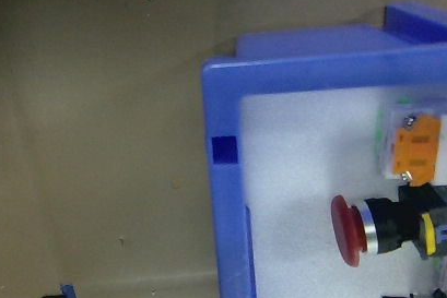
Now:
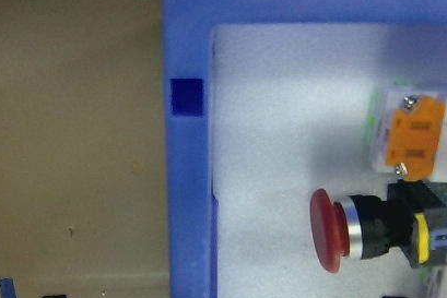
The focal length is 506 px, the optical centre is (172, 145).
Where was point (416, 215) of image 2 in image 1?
[422, 215]
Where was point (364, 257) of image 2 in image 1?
[380, 252]
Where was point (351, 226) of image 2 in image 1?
[367, 226]
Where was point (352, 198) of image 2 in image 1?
[366, 201]
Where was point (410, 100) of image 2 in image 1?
[410, 118]
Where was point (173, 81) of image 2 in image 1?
[213, 139]
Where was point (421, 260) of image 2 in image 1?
[429, 252]
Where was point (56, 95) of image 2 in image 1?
[101, 126]
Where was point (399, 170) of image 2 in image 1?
[405, 177]
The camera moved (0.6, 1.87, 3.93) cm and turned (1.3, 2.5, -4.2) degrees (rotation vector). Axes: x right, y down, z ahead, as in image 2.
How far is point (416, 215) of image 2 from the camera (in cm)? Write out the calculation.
In image 1: (422, 215)
Lens distortion: small
Without the rotation = (422, 215) rotated by (-1.3, -2.5, 4.2) degrees = (390, 242)
Disparity in y = 242 - 215 = 27 px
Pixels from centre = 242 - 145 = 97 px
Depth = (focal length × move down - pixels from centre × move ahead) / disparity = (506 × 1.87 - 97 × 3.93) / 27 = (946.22 - 381.21) / 27 = 565.01 / 27 = 20.9 cm
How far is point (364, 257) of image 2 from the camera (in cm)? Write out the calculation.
In image 1: (380, 252)
Lens distortion: small
Without the rotation = (380, 252) rotated by (-1.3, -2.5, 4.2) degrees = (347, 276)
Disparity in y = 276 - 257 = 19 px
Pixels from centre = 276 - 145 = 131 px
Depth = (focal length × move down - pixels from centre × move ahead) / disparity = (506 × 1.87 - 131 × 3.93) / 19 = (946.22 - 514.83) / 19 = 431.39 / 19 = 22.7 cm
